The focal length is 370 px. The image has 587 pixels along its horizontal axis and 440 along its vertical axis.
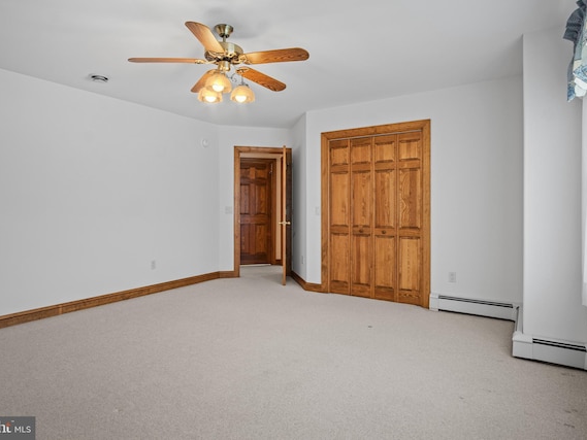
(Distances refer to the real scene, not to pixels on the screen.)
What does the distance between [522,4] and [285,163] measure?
11.0 feet

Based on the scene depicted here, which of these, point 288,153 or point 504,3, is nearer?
point 504,3

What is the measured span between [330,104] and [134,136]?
2.55m

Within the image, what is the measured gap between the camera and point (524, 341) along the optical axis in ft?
8.88

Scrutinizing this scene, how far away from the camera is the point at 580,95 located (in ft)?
7.12

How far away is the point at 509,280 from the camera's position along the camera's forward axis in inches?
149

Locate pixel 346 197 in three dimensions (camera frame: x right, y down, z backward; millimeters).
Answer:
(692, -300, -4819)

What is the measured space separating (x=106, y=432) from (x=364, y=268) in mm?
3439

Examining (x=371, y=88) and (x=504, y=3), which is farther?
(x=371, y=88)

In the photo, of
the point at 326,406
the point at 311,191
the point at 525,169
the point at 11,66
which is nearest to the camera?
the point at 326,406

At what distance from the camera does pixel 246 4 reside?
2.38 meters

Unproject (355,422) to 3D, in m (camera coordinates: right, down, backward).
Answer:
(0.32, 1.06, -1.91)

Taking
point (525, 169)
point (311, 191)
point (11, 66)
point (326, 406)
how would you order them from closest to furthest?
point (326, 406) < point (525, 169) < point (11, 66) < point (311, 191)

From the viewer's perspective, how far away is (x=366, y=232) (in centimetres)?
467

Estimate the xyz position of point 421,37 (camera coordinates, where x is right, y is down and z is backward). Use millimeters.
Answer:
(1004, -1434, -2873)

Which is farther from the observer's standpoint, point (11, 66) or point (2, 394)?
point (11, 66)

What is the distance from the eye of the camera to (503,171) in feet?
12.5

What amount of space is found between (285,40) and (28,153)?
9.25ft

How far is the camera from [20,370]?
8.22ft

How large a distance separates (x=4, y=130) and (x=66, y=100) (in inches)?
27.8

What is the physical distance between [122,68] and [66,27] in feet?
2.57

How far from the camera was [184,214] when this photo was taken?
538 cm

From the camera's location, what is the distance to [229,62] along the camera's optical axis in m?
2.72
